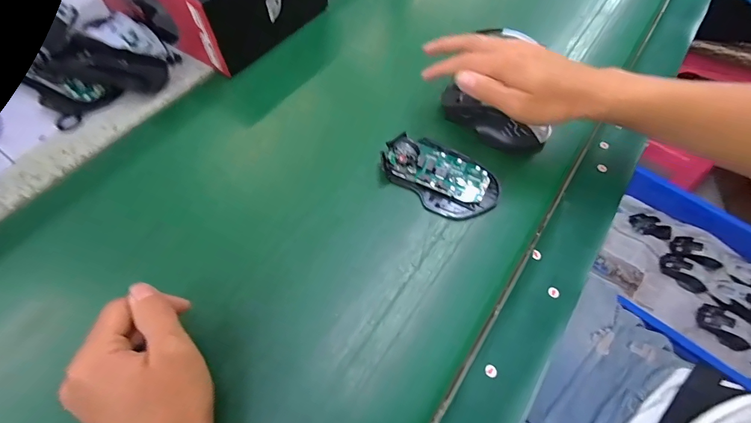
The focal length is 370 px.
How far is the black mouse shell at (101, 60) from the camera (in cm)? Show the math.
Edge pixels: (61, 51), (166, 84)
True size ≈ 12.4 cm
Apparent size = √((166 - 61)² + (84 - 51)²) = 110 px
Distance = focal length × true size / apparent size = 370 × 12.4 / 110 = 41.7 cm
